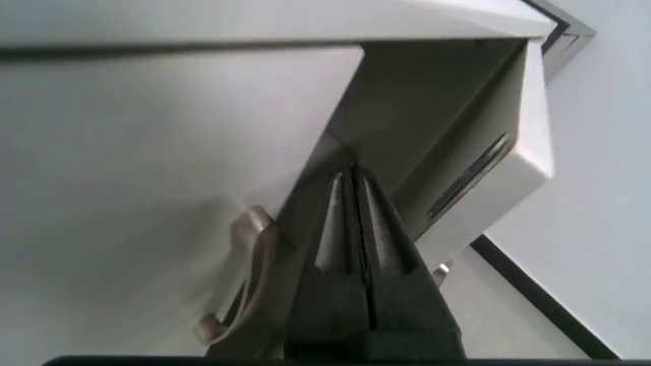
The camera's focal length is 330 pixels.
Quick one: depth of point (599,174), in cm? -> 72.7 centimetres
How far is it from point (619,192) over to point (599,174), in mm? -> 56 millimetres
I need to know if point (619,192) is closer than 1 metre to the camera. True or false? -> True
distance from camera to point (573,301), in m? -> 0.869 metres
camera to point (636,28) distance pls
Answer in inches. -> 24.1 inches
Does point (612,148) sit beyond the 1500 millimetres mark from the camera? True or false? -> False
